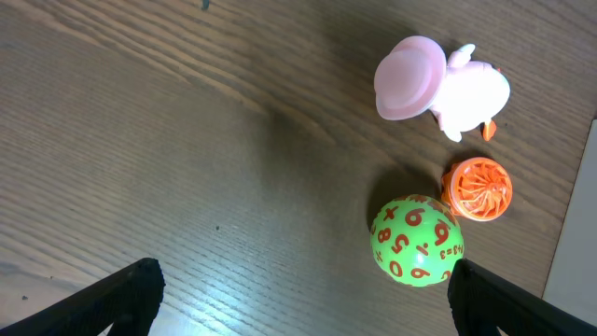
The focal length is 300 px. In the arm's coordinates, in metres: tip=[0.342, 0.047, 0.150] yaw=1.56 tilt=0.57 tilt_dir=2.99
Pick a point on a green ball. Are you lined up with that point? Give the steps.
Green ball: at (417, 242)
Spot straight below the gripper: (281, 229)
Error right in the image ~ 0.087 m
Error up in the image ~ -0.002 m
Image right, in the arm's axes = (cos(yaw), sin(yaw)) = (cos(1.56), sin(1.56)) = (0.011, 1.000)
Image up, in the arm's axes = (-sin(yaw), cos(yaw)) = (-1.000, 0.011)
Move = error right * image right + error up * image up = 0.087 * (0.011, 1.000) + (-0.002) * (-1.000, 0.011) = (0.003, 0.087) m
New position = tip + move = (0.342, 0.047) + (0.003, 0.087) = (0.345, 0.134) m
Length of the move = sqrt(0.003**2 + 0.087**2) = 0.087 m
Lined up (within 0.02 m)? 0.087 >= 0.02, so no
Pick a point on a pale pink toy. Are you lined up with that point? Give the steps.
Pale pink toy: at (461, 89)
Spot straight below the gripper: (281, 229)
Error right in the image ~ 0.137 m
Error up in the image ~ 0.112 m
Image right, in the arm's axes = (cos(yaw), sin(yaw)) = (cos(1.56), sin(1.56)) = (0.011, 1.000)
Image up, in the arm's axes = (-sin(yaw), cos(yaw)) = (-1.000, 0.011)
Move = error right * image right + error up * image up = 0.137 * (0.011, 1.000) + 0.112 * (-1.000, 0.011) = (-0.110, 0.138) m
New position = tip + move = (0.342, 0.047) + (-0.110, 0.138) = (0.232, 0.185) m
Length of the move = sqrt((-0.110)**2 + 0.138**2) = 0.176 m
Lined up (within 0.02 m)? 0.176 >= 0.02, so no
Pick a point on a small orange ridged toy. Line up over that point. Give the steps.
Small orange ridged toy: at (478, 183)
Spot straight below the gripper: (281, 229)
Error right in the image ~ 0.158 m
Error up in the image ~ 0.041 m
Image right, in the arm's axes = (cos(yaw), sin(yaw)) = (cos(1.56), sin(1.56)) = (0.011, 1.000)
Image up, in the arm's axes = (-sin(yaw), cos(yaw)) = (-1.000, 0.011)
Move = error right * image right + error up * image up = 0.158 * (0.011, 1.000) + 0.041 * (-1.000, 0.011) = (-0.039, 0.158) m
New position = tip + move = (0.342, 0.047) + (-0.039, 0.158) = (0.303, 0.205) m
Length of the move = sqrt((-0.039)**2 + 0.158**2) = 0.163 m
Lined up to begin with (within 0.02 m)? 0.163 >= 0.02, so no
